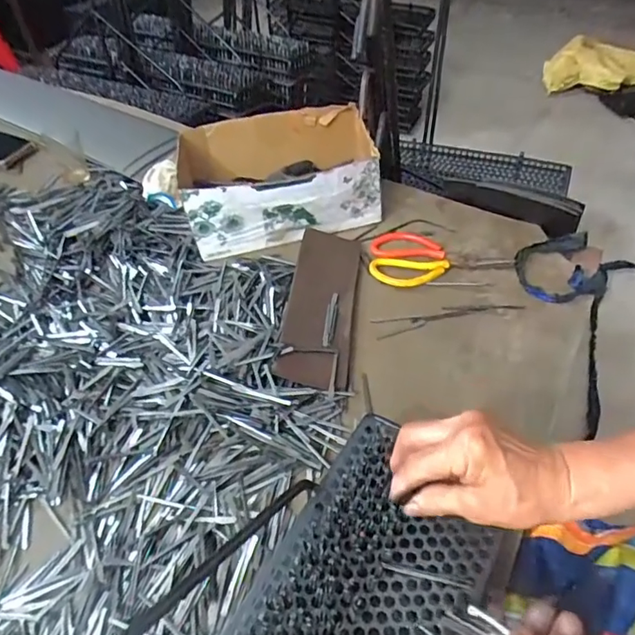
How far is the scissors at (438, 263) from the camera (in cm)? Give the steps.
Opposite edges: (373, 238), (513, 267)
Physical size across the line of sight ≈ 20.2 cm
Size in pixels = √((513 - 373)² + (267 - 238)²) = 143 px
Focal length ≈ 520 px
Depth = focal length · physical size / size in pixels = 520 · 20.2 / 143 = 73.5 cm
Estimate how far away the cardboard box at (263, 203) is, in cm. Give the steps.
Opposite edges: (181, 200), (380, 155)
Physical size across the line of sight ≈ 31.5 cm
Size in pixels = √((380 - 181)² + (200 - 155)²) = 204 px
Depth = focal length · physical size / size in pixels = 520 · 31.5 / 204 = 80.3 cm
